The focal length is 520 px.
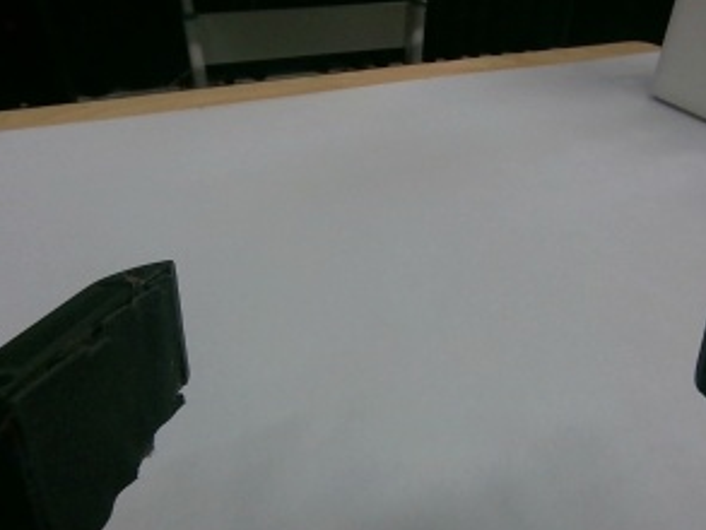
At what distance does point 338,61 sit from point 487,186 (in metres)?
1.76

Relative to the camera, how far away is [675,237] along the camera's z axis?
10.82 inches

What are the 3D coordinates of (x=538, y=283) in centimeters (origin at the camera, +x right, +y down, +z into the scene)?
(8.9, 0.9, 24.4)

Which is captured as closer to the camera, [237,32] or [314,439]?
[314,439]

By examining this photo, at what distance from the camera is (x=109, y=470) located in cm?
7.1

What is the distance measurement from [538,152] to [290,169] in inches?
6.68

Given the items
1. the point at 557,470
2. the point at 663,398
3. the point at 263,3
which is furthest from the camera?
the point at 263,3

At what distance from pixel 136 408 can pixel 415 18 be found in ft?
6.34

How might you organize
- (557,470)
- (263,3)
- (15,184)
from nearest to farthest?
1. (557,470)
2. (15,184)
3. (263,3)

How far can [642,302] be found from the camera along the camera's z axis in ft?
0.77

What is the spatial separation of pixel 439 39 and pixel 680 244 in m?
2.03

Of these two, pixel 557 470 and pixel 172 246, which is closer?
pixel 557 470

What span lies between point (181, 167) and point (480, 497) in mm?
256

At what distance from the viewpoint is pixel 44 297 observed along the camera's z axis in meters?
0.23

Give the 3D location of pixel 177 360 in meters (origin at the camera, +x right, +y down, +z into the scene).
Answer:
(-0.028, 0.015, 0.086)

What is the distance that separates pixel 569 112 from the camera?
1.359 feet

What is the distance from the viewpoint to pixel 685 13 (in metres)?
0.39

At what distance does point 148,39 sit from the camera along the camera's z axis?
6.086ft

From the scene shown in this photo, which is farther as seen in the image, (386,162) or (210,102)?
(210,102)

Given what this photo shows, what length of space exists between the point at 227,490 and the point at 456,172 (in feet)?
0.77

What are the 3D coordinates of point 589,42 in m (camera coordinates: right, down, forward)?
(0.660, -0.623, 1.407)

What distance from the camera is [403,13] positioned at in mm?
1787

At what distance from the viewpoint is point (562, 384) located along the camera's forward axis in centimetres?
19.7
